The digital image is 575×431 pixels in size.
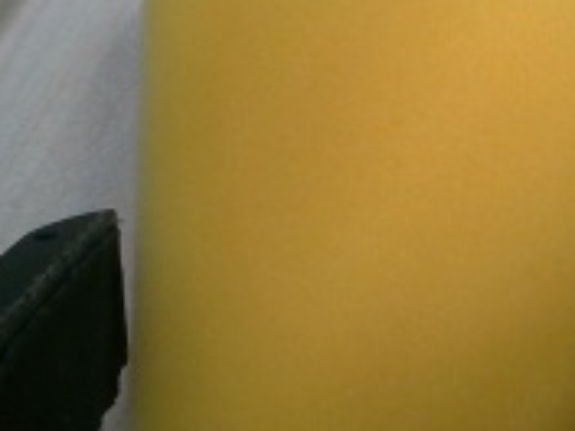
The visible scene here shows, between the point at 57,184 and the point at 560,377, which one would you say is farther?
the point at 57,184

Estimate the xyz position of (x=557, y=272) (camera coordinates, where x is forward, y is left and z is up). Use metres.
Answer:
(0.090, -0.035, -0.007)

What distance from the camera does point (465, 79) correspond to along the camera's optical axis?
3.64 inches

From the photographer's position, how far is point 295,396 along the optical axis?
0.077 m

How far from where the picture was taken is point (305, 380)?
77 mm

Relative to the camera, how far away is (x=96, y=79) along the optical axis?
0.409 feet

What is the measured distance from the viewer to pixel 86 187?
0.401 feet

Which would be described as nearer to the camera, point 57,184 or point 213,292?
point 213,292

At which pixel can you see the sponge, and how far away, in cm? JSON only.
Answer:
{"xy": [406, 217], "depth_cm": 9.1}

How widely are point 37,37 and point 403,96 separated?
0.227 ft

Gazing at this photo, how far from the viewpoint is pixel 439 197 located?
91 mm

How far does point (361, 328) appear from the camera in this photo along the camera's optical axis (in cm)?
7.7

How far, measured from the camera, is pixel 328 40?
9.4cm

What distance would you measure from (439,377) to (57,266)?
0.044 metres

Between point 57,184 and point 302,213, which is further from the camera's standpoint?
point 57,184

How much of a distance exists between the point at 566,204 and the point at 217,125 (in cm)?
4.7

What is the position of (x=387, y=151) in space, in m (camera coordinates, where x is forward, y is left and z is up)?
(0.092, -0.013, 0.008)
